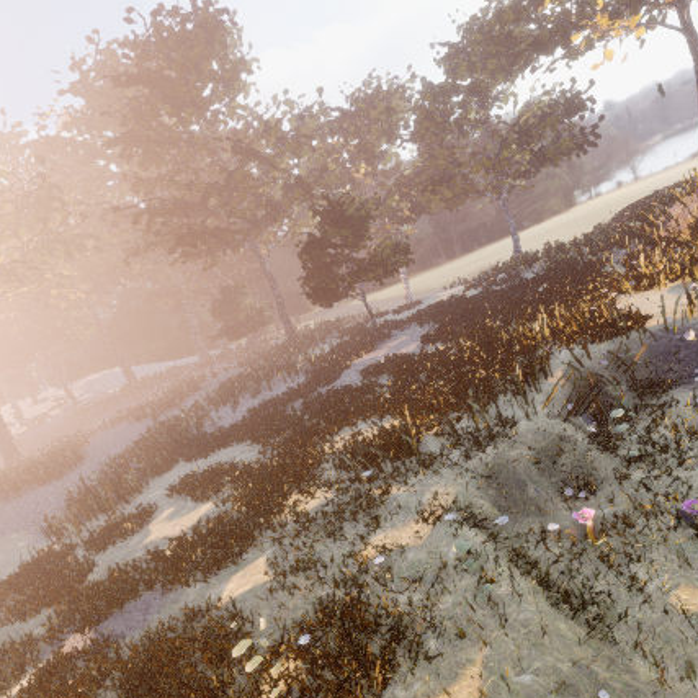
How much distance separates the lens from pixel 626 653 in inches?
275

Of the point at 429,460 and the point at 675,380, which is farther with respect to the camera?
the point at 675,380

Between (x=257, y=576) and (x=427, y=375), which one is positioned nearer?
(x=257, y=576)

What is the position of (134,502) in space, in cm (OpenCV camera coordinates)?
(-885, 645, 2151)

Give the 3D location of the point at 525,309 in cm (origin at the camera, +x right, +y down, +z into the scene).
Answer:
(834, -175, 2457)

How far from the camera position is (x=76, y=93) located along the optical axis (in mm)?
55407

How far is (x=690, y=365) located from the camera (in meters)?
14.1

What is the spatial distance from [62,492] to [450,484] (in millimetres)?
28490

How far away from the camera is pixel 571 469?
37.1ft

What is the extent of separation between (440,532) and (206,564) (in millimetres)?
5958

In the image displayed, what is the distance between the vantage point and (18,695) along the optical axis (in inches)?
411

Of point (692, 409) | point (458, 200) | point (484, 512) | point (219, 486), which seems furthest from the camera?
point (458, 200)

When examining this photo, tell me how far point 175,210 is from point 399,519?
33.3 metres

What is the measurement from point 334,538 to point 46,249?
151ft

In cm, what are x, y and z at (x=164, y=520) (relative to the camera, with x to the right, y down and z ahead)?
(-629, 592, 1763)

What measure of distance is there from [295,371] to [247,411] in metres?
8.30

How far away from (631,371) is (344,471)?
8.67 metres

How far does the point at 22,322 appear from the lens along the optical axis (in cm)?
7233

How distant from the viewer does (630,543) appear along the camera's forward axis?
28.3ft

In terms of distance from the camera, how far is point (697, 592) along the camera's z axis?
24.4 feet

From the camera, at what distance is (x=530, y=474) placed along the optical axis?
37.5ft

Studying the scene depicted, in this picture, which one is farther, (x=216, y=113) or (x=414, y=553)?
(x=216, y=113)

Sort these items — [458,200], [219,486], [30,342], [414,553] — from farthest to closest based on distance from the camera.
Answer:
[30,342], [458,200], [219,486], [414,553]
